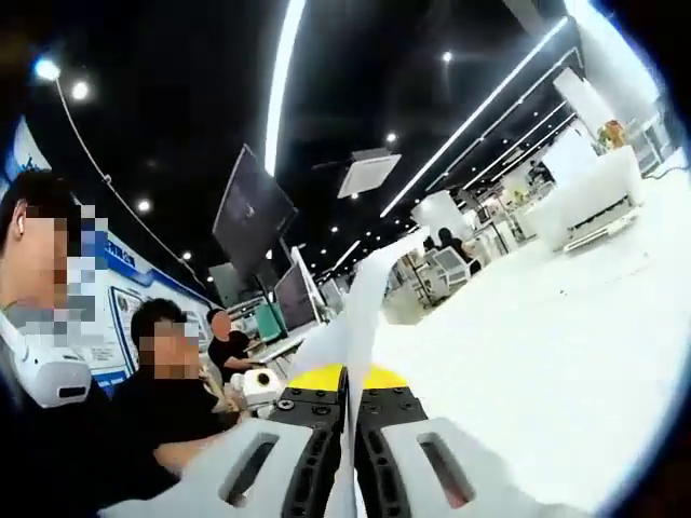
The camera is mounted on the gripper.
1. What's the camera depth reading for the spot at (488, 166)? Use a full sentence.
Relative to the camera, the spot at (488, 166) sits at a depth of 4.99 meters.
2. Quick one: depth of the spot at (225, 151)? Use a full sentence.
The distance from the camera to the spot at (225, 151) comes out to 2.11 meters.
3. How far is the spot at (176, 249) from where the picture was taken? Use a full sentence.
Measured from the camera, the spot at (176, 249) is 3.15 meters away.
